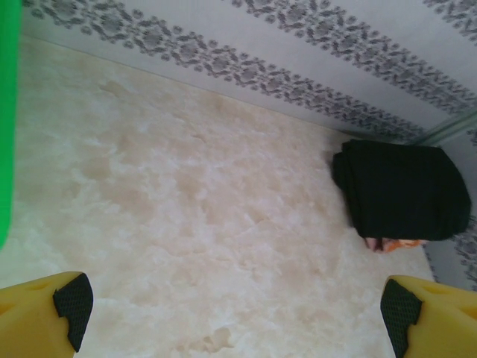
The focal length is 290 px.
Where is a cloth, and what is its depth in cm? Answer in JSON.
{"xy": [406, 193], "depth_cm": 60.5}
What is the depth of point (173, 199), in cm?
43.1
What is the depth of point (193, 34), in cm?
45.2
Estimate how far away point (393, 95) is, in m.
0.643
